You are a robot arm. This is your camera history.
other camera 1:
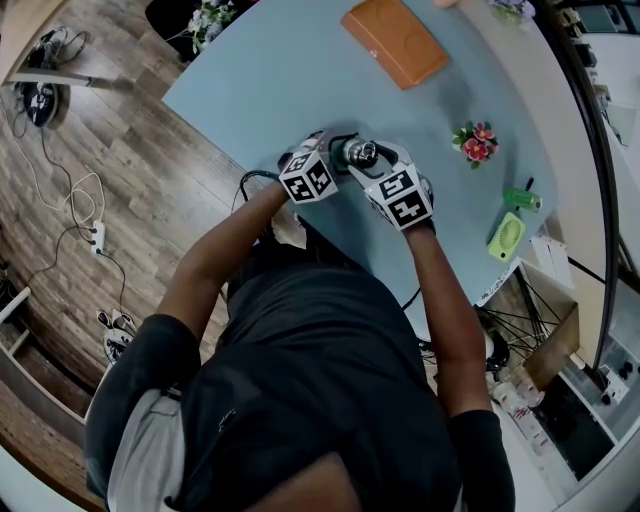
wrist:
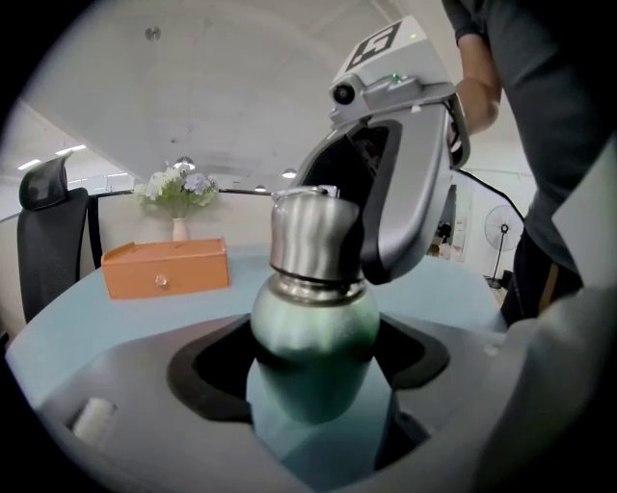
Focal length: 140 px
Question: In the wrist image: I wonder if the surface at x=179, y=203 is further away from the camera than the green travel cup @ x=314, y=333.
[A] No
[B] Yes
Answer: B

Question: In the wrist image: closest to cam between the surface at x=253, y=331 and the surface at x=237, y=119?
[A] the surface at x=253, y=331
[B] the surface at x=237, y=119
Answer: A

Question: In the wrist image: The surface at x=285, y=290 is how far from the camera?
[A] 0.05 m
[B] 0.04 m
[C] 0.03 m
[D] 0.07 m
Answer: D

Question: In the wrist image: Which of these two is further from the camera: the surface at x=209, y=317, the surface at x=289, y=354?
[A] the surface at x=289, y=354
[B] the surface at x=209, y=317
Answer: B

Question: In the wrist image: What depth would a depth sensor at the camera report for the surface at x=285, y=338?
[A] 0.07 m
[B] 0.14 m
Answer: A

